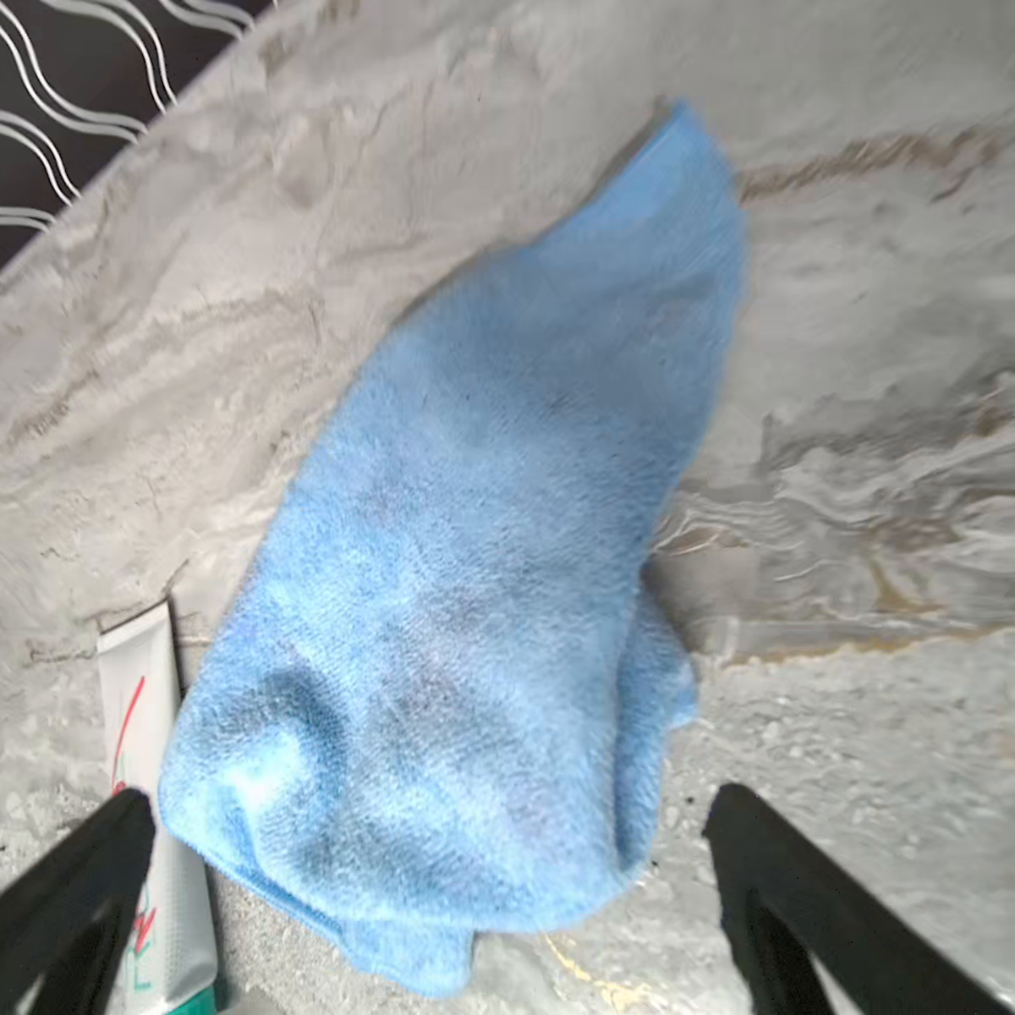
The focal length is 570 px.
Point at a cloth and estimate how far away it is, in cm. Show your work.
Pixel: (469, 544)
Edge pixels: (335, 943), (721, 159)
Span in pixels = √((721 − 335)² + (943 − 159)²) = 874 px
Actual span ≈ 27.6 cm
Depth = focal length × actual span / span in pixels = 570 × 27.6 / 874 = 18.0 cm
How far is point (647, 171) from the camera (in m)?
0.194
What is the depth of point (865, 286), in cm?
16.8
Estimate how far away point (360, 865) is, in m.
0.171
